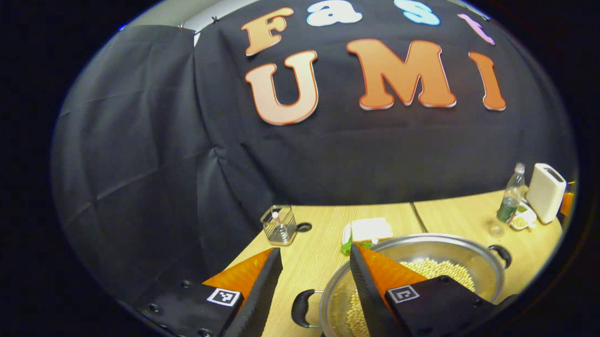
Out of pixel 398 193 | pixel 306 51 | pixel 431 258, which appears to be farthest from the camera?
pixel 398 193

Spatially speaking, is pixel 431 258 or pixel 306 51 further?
pixel 306 51

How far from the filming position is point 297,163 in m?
0.660

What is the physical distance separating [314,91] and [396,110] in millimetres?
272

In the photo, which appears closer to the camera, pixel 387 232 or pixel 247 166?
pixel 387 232

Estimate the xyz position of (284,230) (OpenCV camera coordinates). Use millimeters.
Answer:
(-45, 200, 459)

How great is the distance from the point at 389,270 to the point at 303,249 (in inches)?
15.85

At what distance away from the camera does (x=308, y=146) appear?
61.0 centimetres

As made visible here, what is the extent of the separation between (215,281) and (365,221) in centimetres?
47.5

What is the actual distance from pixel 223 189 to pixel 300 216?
0.377m

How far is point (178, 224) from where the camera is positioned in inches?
21.03

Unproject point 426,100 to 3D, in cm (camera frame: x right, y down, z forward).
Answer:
(38.2, -23.8, 38.2)

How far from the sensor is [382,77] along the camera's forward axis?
0.417 metres

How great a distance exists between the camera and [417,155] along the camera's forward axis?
471mm

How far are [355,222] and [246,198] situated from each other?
20.10 inches

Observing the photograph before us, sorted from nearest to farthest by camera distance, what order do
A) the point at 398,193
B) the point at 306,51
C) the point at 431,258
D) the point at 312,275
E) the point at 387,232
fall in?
1. the point at 431,258
2. the point at 312,275
3. the point at 387,232
4. the point at 306,51
5. the point at 398,193

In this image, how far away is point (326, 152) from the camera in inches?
23.35

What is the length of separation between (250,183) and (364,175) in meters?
0.495

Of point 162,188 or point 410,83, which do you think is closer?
point 410,83

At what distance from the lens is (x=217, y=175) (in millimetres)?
707

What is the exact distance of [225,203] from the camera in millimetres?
718

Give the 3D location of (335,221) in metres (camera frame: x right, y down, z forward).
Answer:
(0.118, 0.200, 0.544)

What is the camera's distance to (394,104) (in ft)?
1.418
